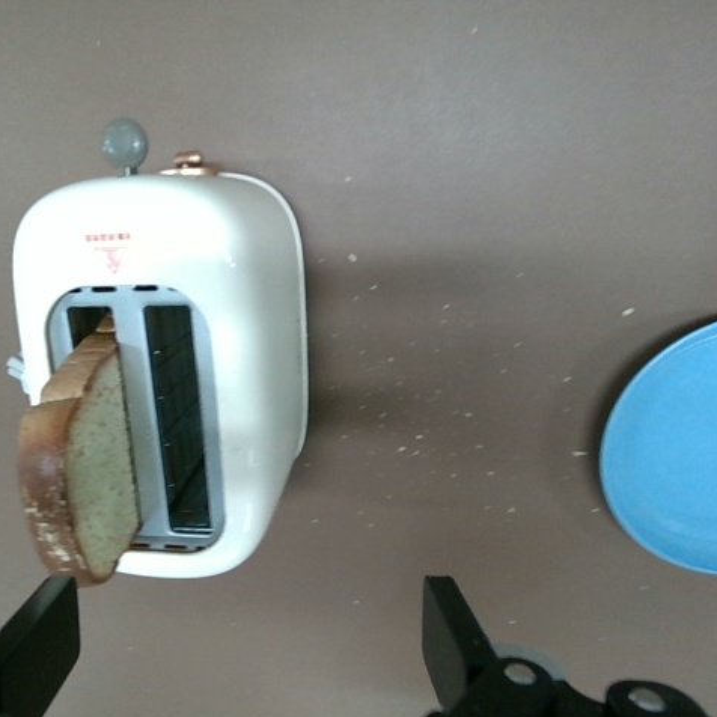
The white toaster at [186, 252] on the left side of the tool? yes
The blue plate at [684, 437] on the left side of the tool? no
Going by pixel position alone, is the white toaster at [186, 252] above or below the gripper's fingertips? The white toaster at [186, 252] appears above the gripper's fingertips in the shot.
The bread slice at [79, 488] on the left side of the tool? yes
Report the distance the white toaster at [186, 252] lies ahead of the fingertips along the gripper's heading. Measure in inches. 4.7 inches from the fingertips.
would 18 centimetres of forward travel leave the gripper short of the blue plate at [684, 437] yes
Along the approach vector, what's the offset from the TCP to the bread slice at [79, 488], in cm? That'd be 8.8 centimetres.
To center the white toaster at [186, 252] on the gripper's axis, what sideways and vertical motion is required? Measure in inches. It's 1.5 inches to the left and 4.2 inches up.
